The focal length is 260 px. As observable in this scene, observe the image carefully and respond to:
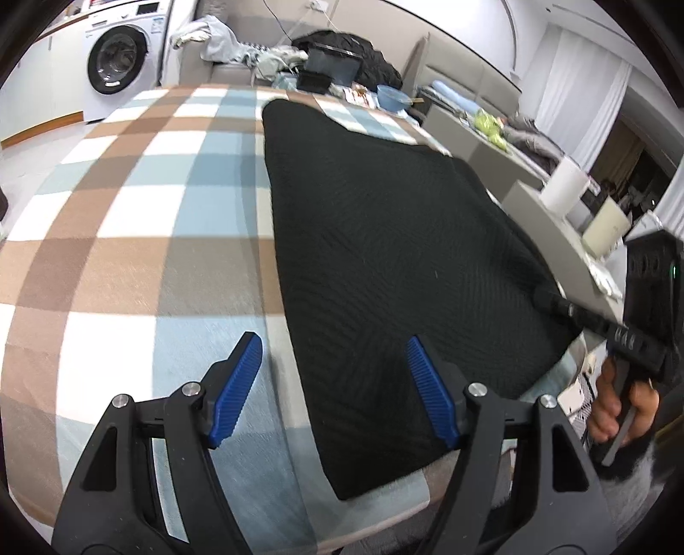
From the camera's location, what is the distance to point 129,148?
238mm

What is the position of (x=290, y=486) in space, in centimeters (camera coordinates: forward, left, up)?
(10.2, 2.3, -11.5)

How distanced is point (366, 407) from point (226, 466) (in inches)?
3.18

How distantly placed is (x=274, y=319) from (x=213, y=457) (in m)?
0.096

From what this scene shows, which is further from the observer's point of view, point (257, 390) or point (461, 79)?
point (461, 79)

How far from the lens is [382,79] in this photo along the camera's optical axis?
1.475 metres

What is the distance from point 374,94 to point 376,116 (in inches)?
28.97

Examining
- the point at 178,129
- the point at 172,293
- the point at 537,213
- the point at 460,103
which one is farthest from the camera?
the point at 460,103

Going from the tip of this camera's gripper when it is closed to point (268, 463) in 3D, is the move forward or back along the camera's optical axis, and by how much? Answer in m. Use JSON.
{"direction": "back", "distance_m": 0.023}

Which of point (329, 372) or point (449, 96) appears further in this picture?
point (449, 96)

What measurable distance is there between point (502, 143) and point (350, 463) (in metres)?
1.126

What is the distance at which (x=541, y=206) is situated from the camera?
1.261ft

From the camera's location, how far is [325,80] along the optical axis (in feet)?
3.011

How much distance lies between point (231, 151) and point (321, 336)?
0.267m

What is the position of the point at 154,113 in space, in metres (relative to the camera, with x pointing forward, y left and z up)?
(0.318, 0.316, 0.273)

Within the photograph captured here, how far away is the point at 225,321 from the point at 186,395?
0.093 m

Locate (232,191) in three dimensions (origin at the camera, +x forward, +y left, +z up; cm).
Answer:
(23.8, 10.0, 7.7)

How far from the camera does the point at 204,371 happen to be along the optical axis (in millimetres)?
130

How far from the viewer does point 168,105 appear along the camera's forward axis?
0.349 meters

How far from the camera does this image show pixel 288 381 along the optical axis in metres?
0.144

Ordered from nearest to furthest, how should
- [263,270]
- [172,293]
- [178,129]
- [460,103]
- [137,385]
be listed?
[137,385], [172,293], [263,270], [178,129], [460,103]

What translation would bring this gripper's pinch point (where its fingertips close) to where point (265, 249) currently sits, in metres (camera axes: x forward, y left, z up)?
(0.074, 0.055, 0.051)

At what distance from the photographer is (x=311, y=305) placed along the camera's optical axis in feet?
0.477

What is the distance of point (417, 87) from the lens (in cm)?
259.7

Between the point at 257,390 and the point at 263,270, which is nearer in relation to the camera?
the point at 257,390

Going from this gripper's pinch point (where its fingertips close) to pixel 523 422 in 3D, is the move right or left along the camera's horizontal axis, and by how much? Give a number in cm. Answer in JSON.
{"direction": "right", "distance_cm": 6.0}

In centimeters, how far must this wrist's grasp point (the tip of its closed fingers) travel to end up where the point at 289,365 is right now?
4.1
